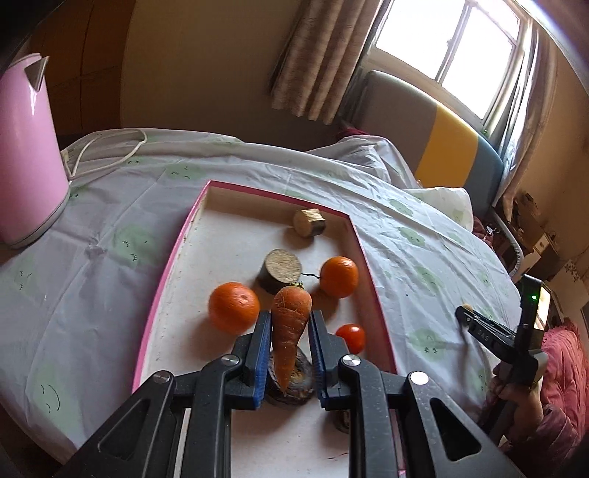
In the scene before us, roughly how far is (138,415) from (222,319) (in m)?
0.10

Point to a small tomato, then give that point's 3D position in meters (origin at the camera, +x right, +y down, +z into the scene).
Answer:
(352, 337), at (0.051, 0.066, 0.171)

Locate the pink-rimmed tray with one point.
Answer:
[168,279]

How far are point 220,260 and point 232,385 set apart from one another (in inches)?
6.13

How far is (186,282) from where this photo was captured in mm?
182

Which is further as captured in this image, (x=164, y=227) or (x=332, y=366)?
(x=164, y=227)

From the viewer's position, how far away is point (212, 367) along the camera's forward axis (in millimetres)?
69

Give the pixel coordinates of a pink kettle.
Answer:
[26, 154]

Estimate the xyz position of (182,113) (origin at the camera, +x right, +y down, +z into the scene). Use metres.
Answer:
(-0.635, -0.846, 1.031)

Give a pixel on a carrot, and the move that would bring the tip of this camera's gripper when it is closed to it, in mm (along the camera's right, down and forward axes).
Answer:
(289, 331), offset (0, 2, -24)

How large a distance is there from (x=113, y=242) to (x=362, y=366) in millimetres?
243

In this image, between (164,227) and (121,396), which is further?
(164,227)

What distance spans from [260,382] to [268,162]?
1.211 feet

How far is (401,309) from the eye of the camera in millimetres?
243

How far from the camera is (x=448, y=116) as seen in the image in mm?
780

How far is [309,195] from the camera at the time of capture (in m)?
0.34

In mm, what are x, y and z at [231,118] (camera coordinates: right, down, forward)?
(-322, -763, 1058)

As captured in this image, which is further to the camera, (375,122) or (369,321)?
(375,122)

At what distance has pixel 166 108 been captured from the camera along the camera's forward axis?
1002 millimetres

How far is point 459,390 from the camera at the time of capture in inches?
6.96

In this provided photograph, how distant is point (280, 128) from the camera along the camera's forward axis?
1.08 meters
